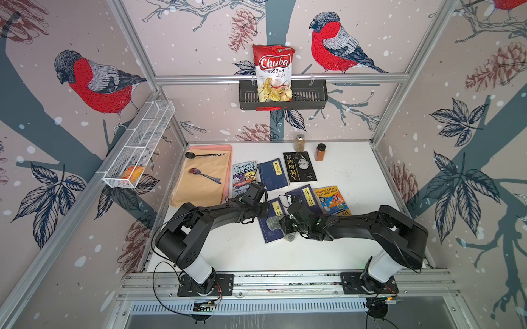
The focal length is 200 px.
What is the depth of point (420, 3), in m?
0.752
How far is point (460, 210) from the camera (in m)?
0.724
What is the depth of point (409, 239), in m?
0.468
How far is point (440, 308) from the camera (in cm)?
71.9
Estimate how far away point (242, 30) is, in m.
0.829
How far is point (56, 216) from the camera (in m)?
0.536
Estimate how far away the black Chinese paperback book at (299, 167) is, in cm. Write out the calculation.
Opposite edges: (286, 170), (312, 164)
Physical size ≈ 14.5 cm
Apparent size = √((312 - 286)² + (170 - 164)²) = 27 px
Depth = focal length · physical size / apparent size = 200 · 14.5 / 27 = 107.4 cm
